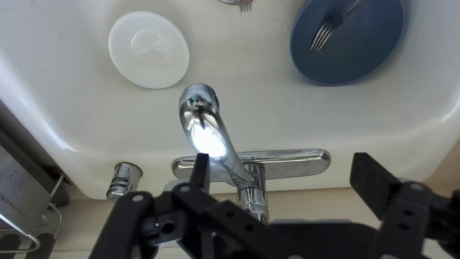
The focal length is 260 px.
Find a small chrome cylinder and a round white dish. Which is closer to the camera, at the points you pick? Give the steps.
Small chrome cylinder: pixel (124, 180), depth ≈ 40.9 cm
Round white dish: pixel (149, 50), depth ≈ 46.2 cm
Compare the depths: 40.9 < 46.2
Closer: small chrome cylinder
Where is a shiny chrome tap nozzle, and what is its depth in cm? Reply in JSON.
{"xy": [206, 122], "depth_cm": 17.0}
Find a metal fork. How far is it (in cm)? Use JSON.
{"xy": [325, 34], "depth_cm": 43.2}
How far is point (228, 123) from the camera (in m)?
0.441
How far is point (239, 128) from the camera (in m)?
0.430
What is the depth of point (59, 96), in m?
0.386
